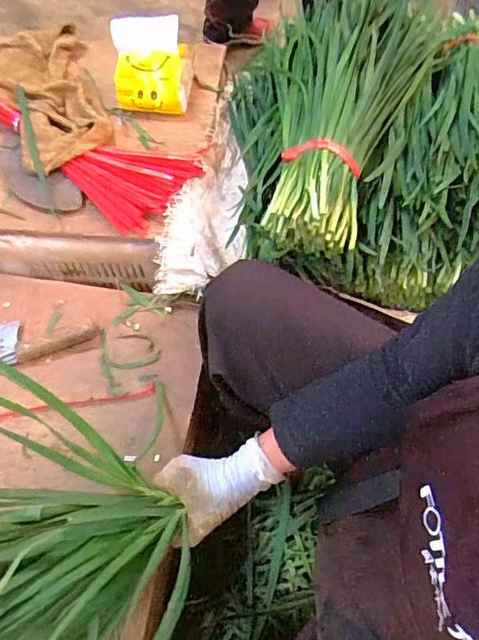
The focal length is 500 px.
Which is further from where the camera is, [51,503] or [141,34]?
[141,34]

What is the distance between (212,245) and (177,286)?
0.256 feet

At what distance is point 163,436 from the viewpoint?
64.3cm

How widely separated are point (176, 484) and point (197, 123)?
1.914 feet

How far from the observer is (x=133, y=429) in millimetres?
659

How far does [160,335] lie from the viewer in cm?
72.5

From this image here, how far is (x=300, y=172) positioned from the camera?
23.14 inches

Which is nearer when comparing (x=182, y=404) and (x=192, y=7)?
(x=182, y=404)

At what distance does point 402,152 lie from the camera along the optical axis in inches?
24.18

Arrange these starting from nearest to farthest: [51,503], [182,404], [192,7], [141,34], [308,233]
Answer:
1. [51,503]
2. [308,233]
3. [182,404]
4. [141,34]
5. [192,7]

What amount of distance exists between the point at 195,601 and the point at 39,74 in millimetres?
886

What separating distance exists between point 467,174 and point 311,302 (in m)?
0.223

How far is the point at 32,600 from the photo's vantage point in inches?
15.63

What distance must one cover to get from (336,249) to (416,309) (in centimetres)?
15.3

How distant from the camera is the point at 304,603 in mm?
811

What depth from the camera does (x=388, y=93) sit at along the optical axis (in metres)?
0.660

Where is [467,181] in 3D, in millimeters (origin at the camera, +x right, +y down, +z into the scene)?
(257, -154, 579)

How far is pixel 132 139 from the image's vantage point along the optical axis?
80.6 centimetres

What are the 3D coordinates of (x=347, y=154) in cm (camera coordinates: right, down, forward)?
(12.6, -19.1, 60.3)

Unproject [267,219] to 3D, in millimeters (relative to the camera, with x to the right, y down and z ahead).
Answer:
(31, -112, 580)

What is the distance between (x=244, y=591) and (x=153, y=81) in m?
0.831

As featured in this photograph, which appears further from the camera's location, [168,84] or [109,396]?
[168,84]

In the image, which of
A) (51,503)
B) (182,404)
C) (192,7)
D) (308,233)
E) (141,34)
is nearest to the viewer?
(51,503)
